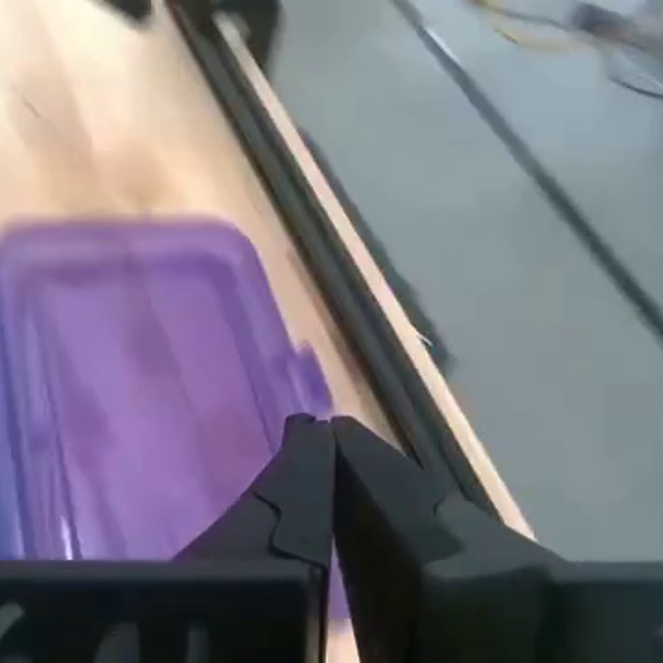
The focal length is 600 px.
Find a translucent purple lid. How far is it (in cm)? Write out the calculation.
Position in the image: (161, 376)
Opposite edges: (4, 392), (324, 386)
Apparent size = √((324 − 4)² + (392 − 386)²) = 320 px
Actual size ≈ 15.8 cm
Depth = focal length × actual size / apparent size = 600 × 15.8 / 320 = 29.6 cm
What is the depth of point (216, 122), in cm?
40.8
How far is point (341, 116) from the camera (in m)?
1.783
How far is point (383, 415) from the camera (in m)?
0.319
